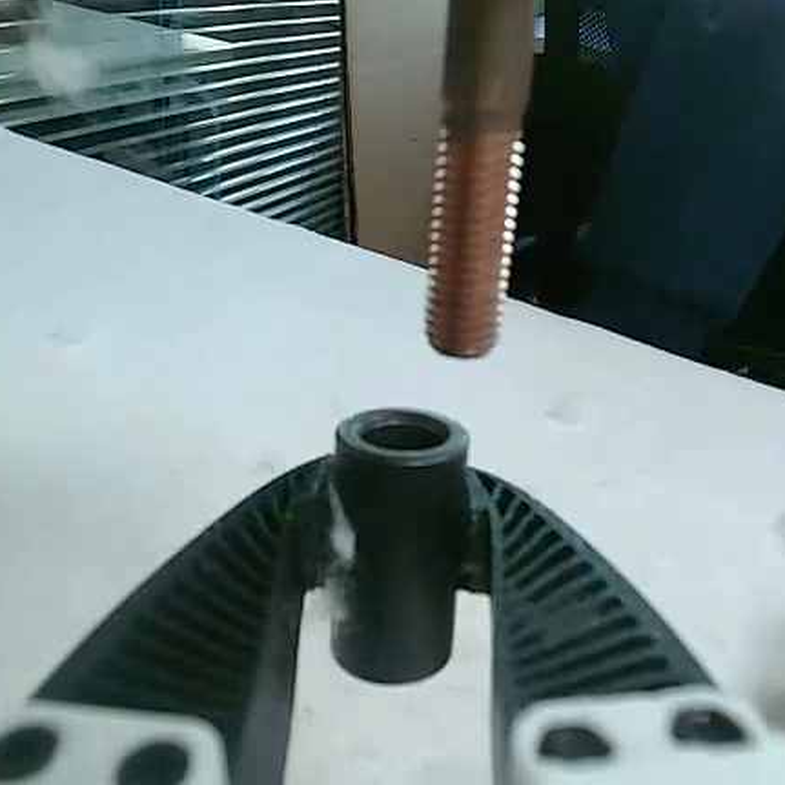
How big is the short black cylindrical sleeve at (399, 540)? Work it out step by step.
Physical span: about 4.2 cm
Edge pixels: (398, 410), (401, 681)
Span in pixels = sqrt((401 - 398)^2 + (681 - 410)^2) = 271 px
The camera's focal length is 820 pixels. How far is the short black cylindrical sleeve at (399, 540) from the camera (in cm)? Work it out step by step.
Distance from the camera = focal length * physical span / span in pixels = 820 * 4.2 / 271 = 12.7 cm
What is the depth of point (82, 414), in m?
0.36
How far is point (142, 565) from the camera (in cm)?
28.9
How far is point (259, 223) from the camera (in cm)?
57.5
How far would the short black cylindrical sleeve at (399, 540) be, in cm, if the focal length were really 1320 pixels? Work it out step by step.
Distance from the camera = focal length * physical span / span in pixels = 1320 * 4.2 / 271 = 20.5 cm
